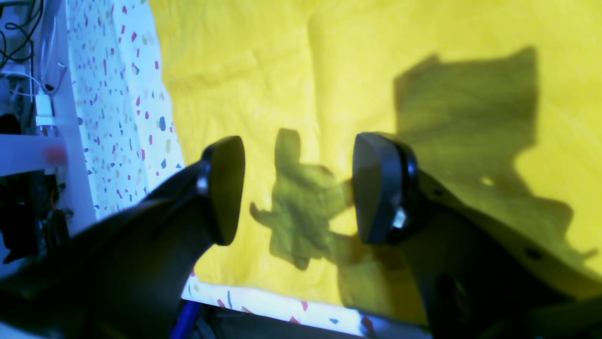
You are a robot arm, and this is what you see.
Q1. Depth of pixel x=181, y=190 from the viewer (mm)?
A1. 77

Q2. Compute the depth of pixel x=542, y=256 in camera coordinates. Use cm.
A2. 5.2

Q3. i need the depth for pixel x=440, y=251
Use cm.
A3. 7.1

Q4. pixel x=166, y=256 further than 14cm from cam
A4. no

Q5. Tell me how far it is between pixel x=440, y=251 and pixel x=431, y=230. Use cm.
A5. 0.6

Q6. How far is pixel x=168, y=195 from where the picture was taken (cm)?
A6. 7.5

